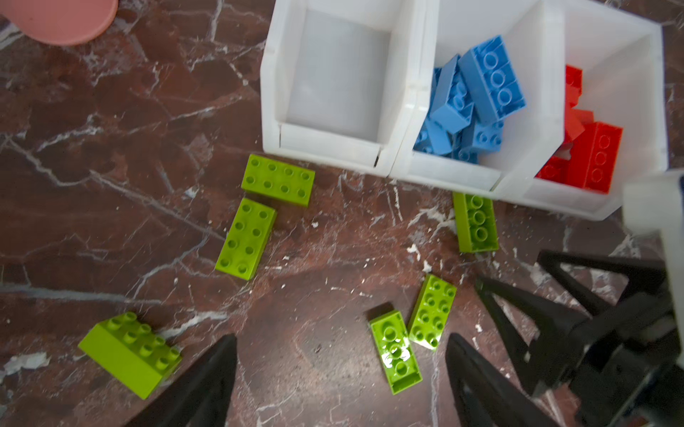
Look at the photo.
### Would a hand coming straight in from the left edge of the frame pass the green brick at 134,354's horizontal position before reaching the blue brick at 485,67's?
Yes

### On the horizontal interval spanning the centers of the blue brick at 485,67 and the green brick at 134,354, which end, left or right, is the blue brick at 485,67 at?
Right

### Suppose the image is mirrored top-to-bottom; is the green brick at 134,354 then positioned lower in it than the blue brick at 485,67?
No

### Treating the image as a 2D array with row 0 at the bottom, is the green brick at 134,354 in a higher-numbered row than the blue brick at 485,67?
No

